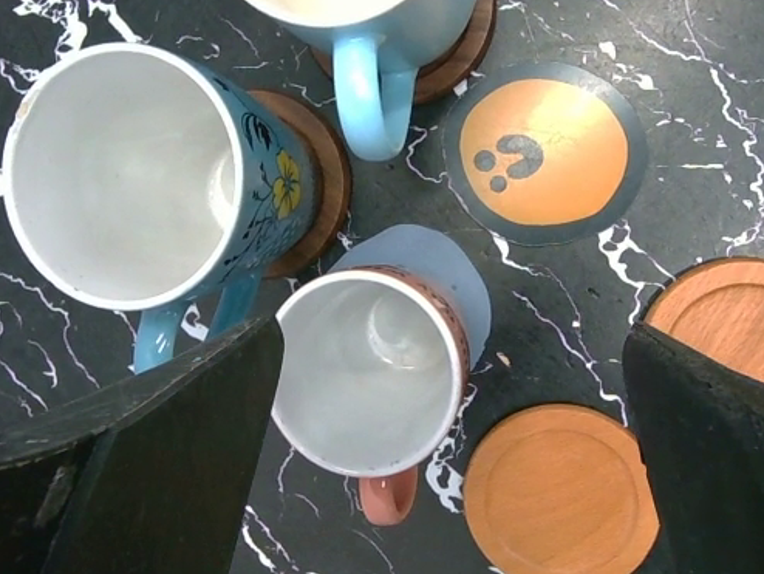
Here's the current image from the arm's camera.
Question: Hey, how wide's the light blue cup @ <155, 197>?
(A) 3.0 centimeters
(B) 21.4 centimeters
(C) 5.8 centimeters
(D) 11.1 centimeters
Answer: D

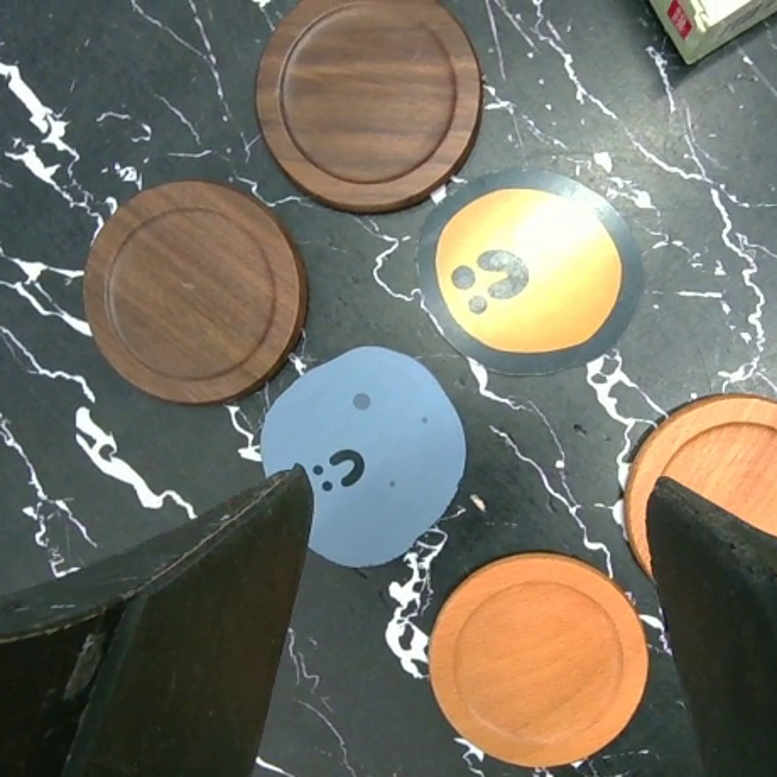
Question: Hey, how wide's the small orange coaster @ <537, 641>?
(A) 18.7 centimeters
(B) 4.2 centimeters
(C) 8.8 centimeters
Answer: C

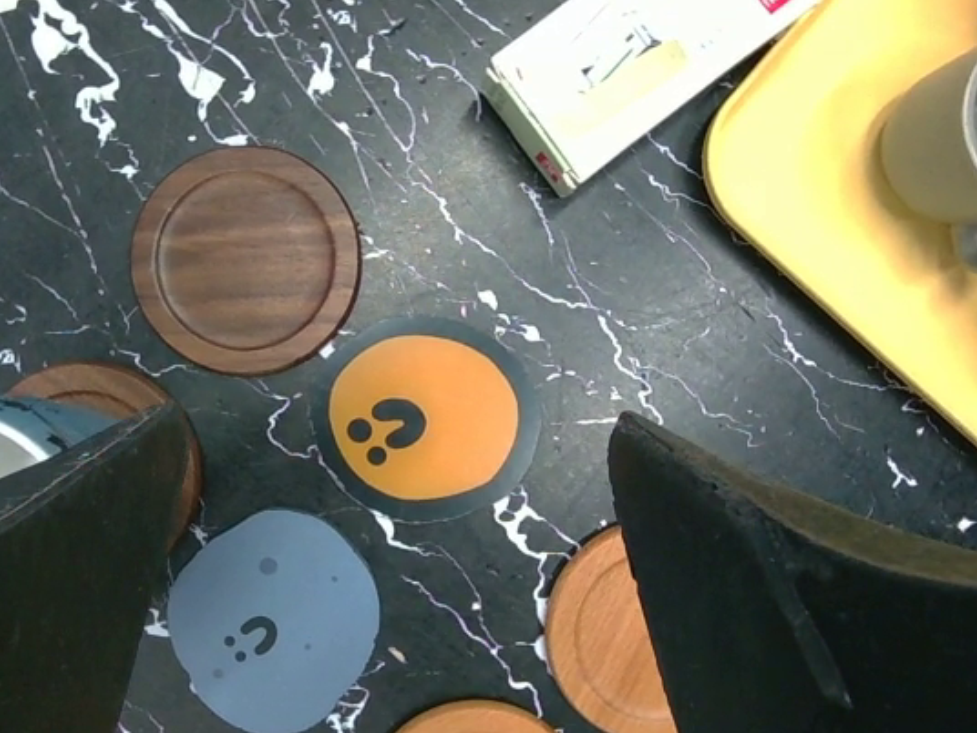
Question: Hey, how wide's the blue-grey coaster @ <276, 604>?
(A) 2.0 centimeters
(B) 4.1 centimeters
(C) 17.7 centimeters
(D) 8.5 centimeters
Answer: D

